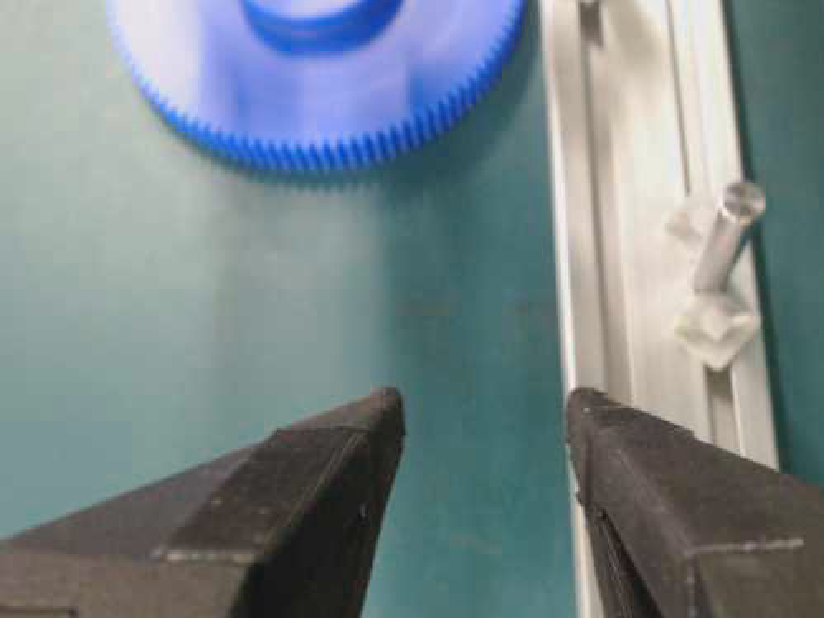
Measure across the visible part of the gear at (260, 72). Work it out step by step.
Physical size ≈ 13.1 cm
Opposite edges: (131, 72), (499, 72)
Size in the image = 499 − 131 = 368 px
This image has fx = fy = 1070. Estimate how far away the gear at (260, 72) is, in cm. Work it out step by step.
Distance from the camera = focal length × physical size ÷ size in the image = 1070 × 13.1 ÷ 368 = 38.1 cm
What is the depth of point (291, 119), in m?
0.370
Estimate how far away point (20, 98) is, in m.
0.380
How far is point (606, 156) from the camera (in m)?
0.352
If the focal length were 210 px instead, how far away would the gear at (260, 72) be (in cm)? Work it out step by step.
Distance from the camera = focal length × physical size ÷ size in the image = 210 × 13.1 ÷ 368 = 7.5 cm
